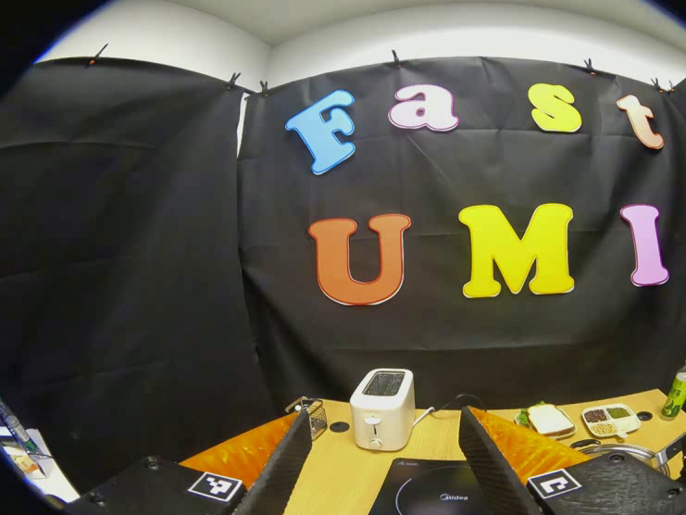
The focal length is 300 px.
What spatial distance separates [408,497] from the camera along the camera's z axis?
1.067 feet

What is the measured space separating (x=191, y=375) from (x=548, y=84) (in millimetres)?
1601

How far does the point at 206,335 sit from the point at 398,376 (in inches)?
23.19

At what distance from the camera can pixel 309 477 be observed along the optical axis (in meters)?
0.447

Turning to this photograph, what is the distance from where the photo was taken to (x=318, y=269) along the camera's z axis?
0.915 m

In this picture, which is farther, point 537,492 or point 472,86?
point 472,86

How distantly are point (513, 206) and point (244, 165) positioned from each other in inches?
36.44

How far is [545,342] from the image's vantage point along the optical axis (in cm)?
67.0

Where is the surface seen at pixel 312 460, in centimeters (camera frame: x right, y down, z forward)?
(-9.1, 50.1, 50.9)

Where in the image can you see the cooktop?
[439, 514]

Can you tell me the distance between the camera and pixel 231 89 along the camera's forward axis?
0.966m

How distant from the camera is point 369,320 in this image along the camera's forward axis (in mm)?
857

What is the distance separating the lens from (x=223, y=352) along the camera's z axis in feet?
2.797

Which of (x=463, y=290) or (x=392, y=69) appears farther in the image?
(x=392, y=69)

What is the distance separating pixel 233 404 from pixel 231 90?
1323 mm

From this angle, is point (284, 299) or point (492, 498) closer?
point (492, 498)

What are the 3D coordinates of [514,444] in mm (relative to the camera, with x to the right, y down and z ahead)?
(68, 86, 83)

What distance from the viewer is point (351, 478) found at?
1.446ft
